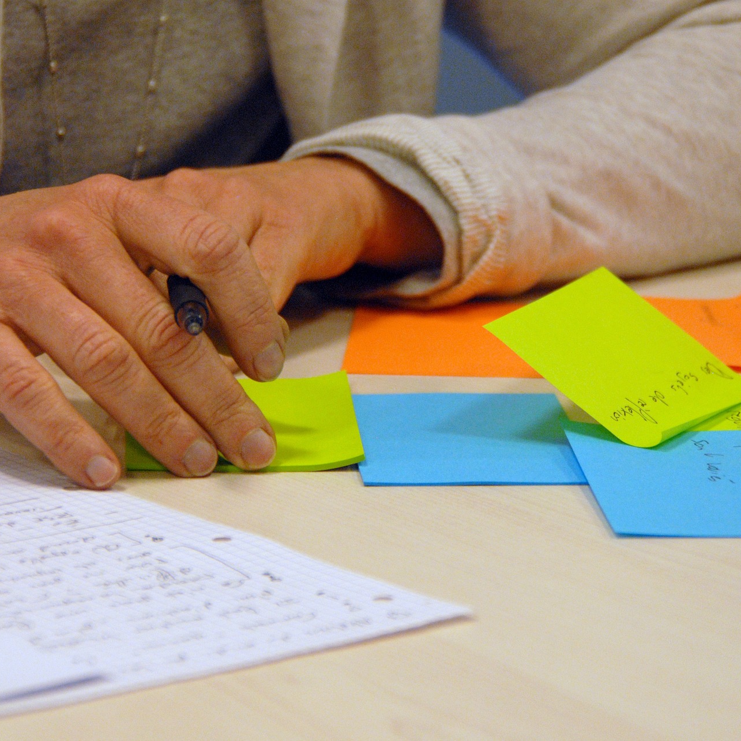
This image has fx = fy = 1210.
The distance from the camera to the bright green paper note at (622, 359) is 20.9 inches.
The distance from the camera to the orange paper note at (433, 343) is 24.7 inches.
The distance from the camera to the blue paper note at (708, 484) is 18.3 inches.
